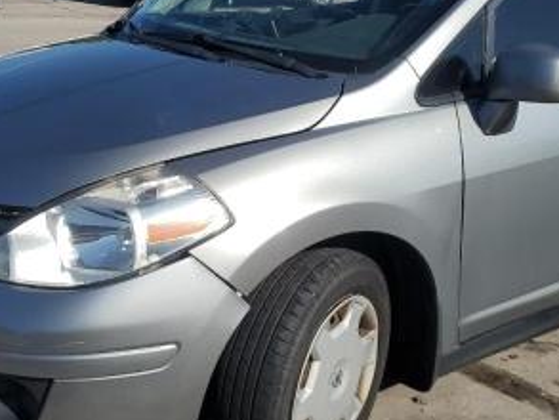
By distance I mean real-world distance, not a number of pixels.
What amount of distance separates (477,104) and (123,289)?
4.26 feet

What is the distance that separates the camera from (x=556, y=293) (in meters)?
3.57

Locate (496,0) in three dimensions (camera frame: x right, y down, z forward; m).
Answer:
(0.70, -0.67, 3.26)

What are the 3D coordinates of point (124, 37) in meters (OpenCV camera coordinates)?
(-0.57, -0.63, 3.80)

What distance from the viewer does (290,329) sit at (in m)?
2.69

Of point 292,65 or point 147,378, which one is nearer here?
point 147,378

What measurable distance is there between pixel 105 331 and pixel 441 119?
1.22 metres

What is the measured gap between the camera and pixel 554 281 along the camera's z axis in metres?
3.54

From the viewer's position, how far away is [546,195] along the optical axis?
3.36 m

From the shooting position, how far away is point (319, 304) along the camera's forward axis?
2.75 metres

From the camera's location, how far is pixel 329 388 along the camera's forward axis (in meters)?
2.93

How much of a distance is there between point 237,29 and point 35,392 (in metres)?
1.55

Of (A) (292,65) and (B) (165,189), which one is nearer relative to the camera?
(B) (165,189)

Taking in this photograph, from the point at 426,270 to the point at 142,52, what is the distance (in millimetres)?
1232

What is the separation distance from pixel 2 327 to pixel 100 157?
0.49m

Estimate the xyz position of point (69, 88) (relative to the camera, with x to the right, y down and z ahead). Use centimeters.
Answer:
(-63, -37, 315)

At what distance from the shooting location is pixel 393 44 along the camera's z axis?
3.16 metres

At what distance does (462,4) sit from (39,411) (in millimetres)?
1748

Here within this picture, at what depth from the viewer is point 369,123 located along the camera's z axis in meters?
2.94

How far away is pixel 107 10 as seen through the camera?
1607 cm

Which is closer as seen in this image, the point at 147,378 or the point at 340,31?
the point at 147,378
